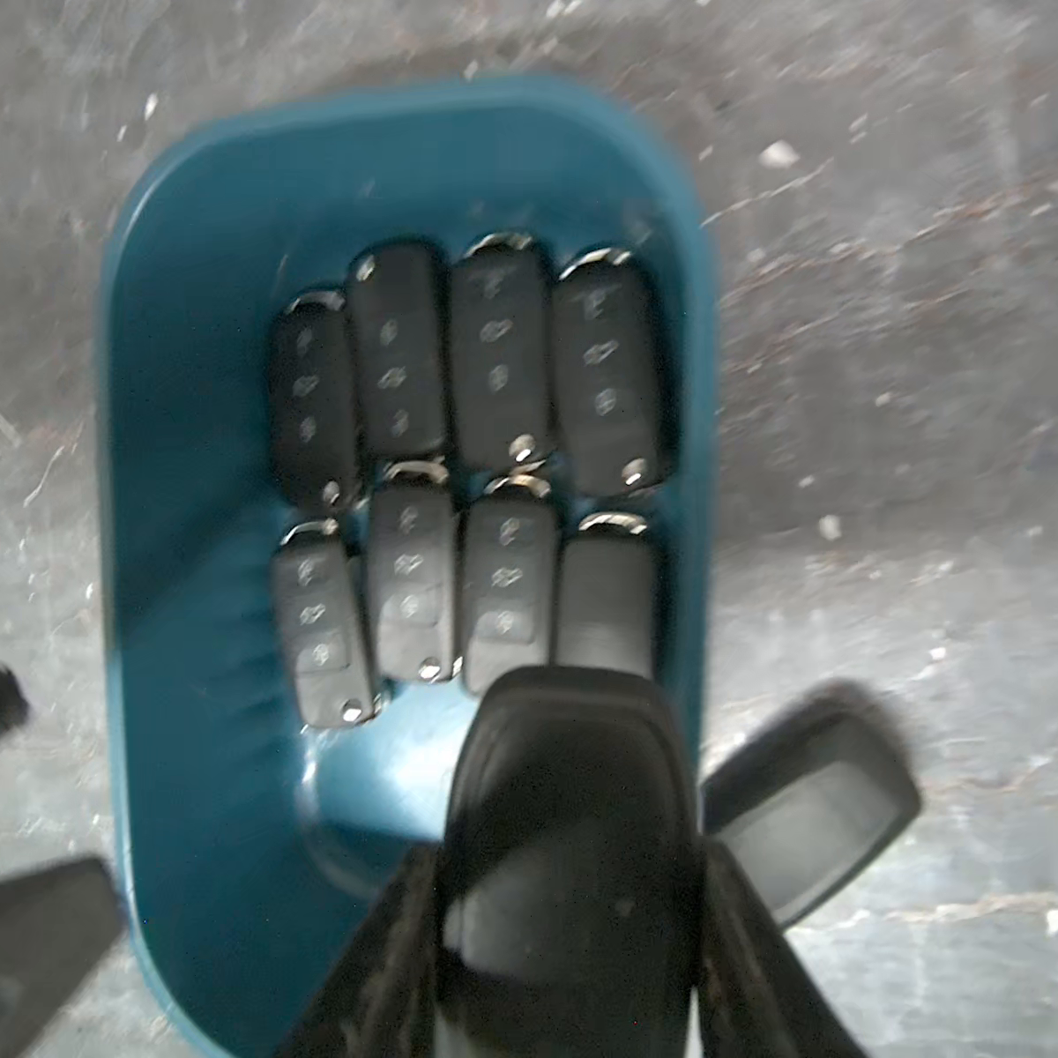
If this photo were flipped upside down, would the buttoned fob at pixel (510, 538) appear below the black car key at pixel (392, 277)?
No.
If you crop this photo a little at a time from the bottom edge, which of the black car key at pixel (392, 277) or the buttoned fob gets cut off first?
The buttoned fob.
